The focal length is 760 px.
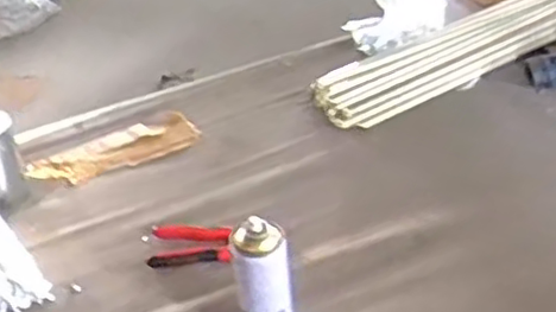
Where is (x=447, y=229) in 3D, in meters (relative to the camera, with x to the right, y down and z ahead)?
(0.243, 0.106, 1.119)

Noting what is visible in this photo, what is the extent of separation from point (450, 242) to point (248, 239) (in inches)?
13.25

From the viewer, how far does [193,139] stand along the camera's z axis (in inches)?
54.07

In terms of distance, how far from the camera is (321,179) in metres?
1.230

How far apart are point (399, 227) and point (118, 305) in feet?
1.373

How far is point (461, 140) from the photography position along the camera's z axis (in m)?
1.298

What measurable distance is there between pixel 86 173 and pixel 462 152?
2.061ft

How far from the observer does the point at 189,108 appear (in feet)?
4.705

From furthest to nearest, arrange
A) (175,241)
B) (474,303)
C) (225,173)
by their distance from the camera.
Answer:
(225,173) → (175,241) → (474,303)

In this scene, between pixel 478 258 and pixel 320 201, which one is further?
pixel 320 201

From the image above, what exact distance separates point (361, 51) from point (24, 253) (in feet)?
2.592

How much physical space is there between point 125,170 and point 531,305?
0.674 meters

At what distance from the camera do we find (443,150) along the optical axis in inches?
50.07

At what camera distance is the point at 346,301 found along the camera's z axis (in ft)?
3.370

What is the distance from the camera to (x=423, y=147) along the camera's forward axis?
4.260 feet

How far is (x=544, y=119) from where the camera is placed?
1334 mm

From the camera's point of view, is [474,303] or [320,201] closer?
[474,303]

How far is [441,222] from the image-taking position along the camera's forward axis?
3.735 ft

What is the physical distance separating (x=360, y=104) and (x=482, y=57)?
0.278m

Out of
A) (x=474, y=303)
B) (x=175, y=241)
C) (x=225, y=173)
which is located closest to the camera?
(x=474, y=303)

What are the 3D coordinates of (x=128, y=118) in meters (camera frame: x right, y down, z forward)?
(-0.277, -0.071, 1.407)

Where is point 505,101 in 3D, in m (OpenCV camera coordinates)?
(0.401, -0.097, 1.386)
